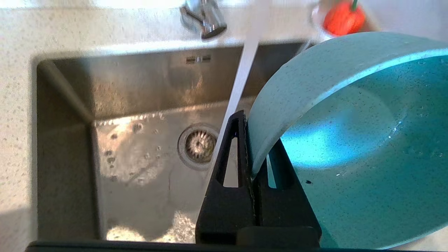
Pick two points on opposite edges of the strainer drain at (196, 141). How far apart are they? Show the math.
Real size ≈ 10.7 cm
Opposite edges: (189, 167), (202, 123)
Apparent size = √((202 − 189)² + (167 − 123)²) = 46 px
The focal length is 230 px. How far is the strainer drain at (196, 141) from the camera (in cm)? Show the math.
Distance from the camera = focal length × real size ÷ apparent size = 230 × 10.7 ÷ 46 = 53.5 cm
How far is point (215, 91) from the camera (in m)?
0.528
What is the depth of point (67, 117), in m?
0.393
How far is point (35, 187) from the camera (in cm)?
26.3
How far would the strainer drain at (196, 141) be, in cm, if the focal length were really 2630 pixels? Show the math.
Distance from the camera = focal length × real size ÷ apparent size = 2630 × 10.7 ÷ 46 = 611.8 cm
